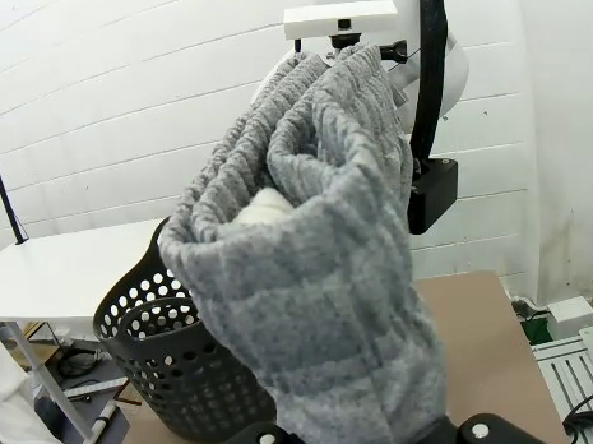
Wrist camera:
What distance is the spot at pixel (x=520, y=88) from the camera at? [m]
1.476
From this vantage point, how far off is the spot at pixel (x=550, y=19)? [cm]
134.4
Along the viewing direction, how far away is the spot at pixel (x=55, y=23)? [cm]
162.0
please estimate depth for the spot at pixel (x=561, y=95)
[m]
1.437
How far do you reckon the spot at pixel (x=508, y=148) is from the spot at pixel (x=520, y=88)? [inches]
9.0
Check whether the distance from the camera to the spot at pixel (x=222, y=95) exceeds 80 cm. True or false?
true
